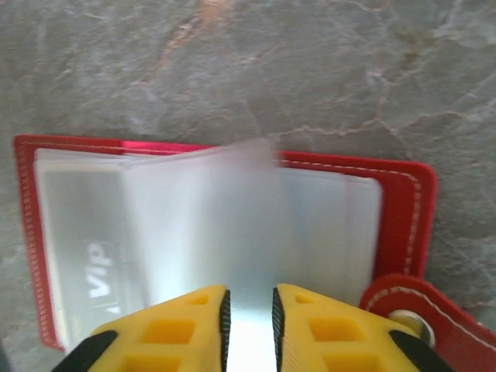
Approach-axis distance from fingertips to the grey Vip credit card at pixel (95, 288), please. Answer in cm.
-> 2.5cm
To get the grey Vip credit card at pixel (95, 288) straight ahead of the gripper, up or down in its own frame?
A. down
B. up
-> A
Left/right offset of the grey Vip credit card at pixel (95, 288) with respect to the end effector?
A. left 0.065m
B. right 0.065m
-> A
